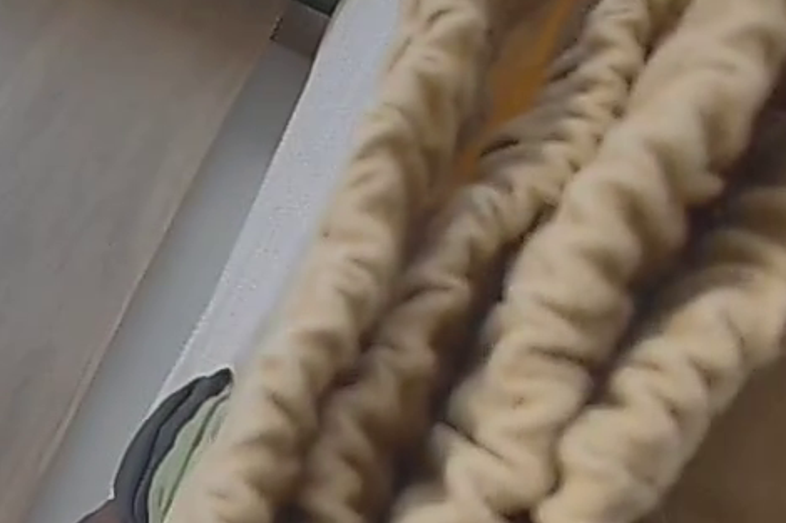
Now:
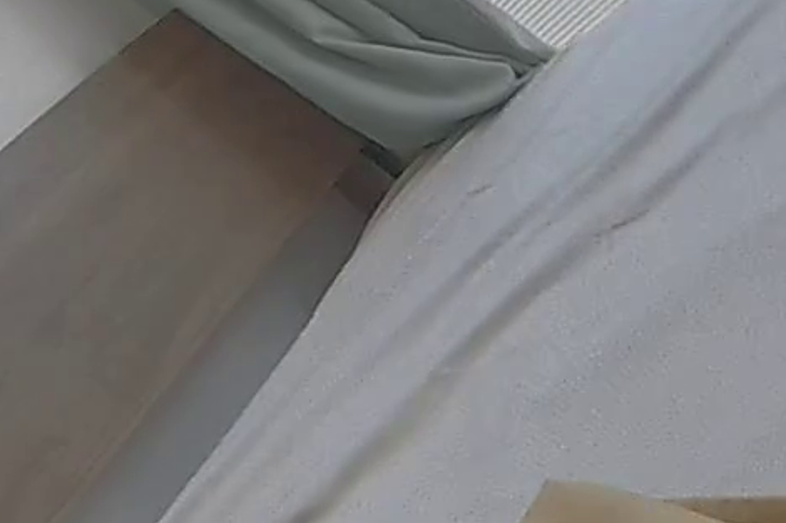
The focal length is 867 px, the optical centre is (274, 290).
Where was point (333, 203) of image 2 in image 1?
[274, 52]
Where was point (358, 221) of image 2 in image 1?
[302, 63]
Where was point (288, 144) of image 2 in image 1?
[219, 9]
